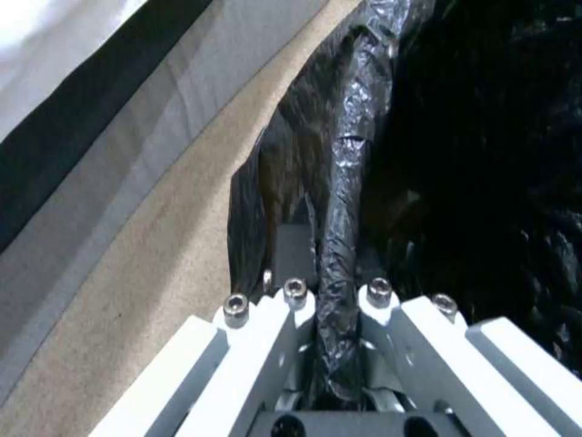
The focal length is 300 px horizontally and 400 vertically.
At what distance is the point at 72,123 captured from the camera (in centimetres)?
33.5

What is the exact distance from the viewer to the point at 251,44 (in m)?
0.649

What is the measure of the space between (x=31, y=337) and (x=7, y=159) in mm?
244

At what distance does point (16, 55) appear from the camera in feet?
0.754

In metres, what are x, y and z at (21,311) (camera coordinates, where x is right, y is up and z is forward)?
(-0.374, -0.097, 0.405)

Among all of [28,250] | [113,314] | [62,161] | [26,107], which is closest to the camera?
[26,107]

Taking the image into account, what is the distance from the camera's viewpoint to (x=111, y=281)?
477mm

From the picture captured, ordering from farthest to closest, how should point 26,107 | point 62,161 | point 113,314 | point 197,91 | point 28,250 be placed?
point 197,91 > point 113,314 > point 28,250 > point 62,161 > point 26,107

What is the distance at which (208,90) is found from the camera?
1.945ft

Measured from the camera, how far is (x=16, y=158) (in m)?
0.291

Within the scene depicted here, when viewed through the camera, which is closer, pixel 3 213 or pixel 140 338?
pixel 3 213

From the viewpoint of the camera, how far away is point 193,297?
18.20 inches

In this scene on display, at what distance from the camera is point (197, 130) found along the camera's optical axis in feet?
1.979

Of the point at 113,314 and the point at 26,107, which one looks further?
the point at 113,314

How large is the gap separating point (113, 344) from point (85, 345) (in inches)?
1.62

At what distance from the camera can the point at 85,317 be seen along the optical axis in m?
0.452

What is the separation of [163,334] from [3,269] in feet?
0.689

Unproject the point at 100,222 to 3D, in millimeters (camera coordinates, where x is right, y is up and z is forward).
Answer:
(-312, -5, 481)

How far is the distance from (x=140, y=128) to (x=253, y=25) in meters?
0.297

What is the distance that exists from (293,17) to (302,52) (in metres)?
0.068

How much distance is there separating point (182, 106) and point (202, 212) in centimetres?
15.5

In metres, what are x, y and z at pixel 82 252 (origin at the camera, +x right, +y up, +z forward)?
(-0.331, -0.041, 0.466)

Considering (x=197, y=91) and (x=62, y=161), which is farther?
(x=197, y=91)
